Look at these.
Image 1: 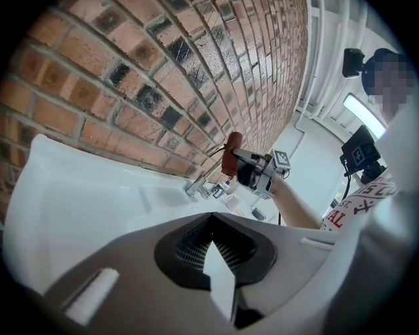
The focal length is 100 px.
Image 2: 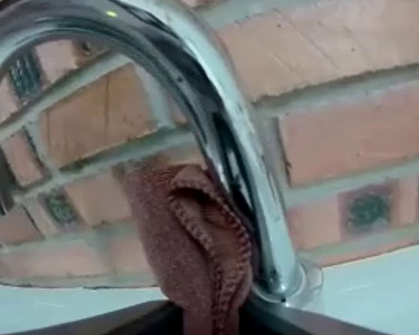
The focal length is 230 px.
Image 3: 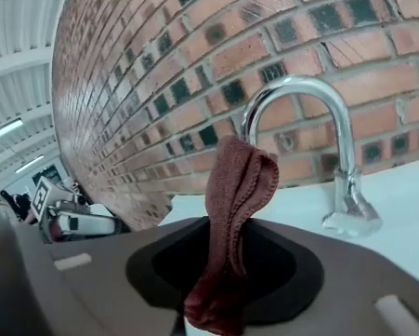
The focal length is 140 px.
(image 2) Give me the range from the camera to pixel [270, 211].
It's roughly 9.7 cm from the lens.

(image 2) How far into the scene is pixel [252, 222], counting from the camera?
It's roughly 9.5 cm from the lens.

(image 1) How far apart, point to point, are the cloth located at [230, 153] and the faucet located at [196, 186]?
I'd say 21.1 cm.

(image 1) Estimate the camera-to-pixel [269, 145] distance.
Looks like 131.6 cm.

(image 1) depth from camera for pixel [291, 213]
Roughly 21.7 cm from the viewpoint.

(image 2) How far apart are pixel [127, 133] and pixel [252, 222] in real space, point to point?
Around 11.3 cm.

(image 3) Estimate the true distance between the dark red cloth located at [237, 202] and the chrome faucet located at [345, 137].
They're about 16.5 cm apart.

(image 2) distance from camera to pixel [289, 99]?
Approximately 13.6 cm.

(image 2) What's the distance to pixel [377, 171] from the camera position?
Approximately 14.2 cm.

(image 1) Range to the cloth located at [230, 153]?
Somewhere near 31.1 cm.

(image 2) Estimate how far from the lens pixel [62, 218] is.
21.2 cm from the camera.

